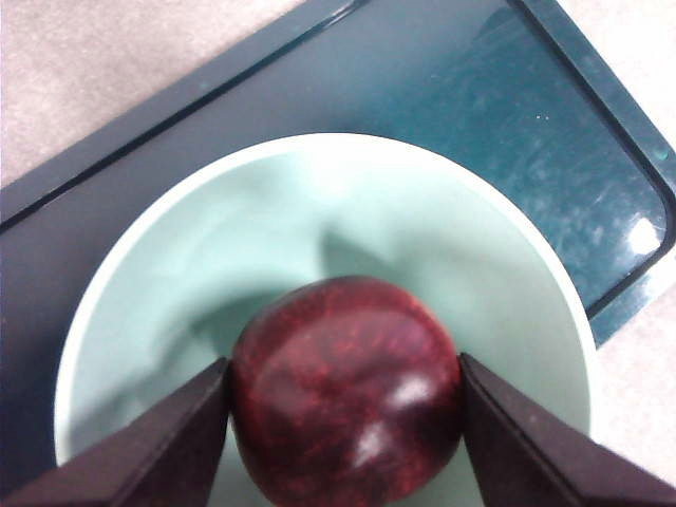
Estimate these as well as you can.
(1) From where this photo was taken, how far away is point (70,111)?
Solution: ~16.8 cm
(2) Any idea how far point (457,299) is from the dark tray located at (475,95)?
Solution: ~8.6 cm
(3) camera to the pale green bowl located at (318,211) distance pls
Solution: ~14.2 cm
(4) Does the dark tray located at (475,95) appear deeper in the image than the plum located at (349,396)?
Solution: yes
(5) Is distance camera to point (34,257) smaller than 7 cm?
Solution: no
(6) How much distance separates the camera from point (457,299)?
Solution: ~14.2 cm
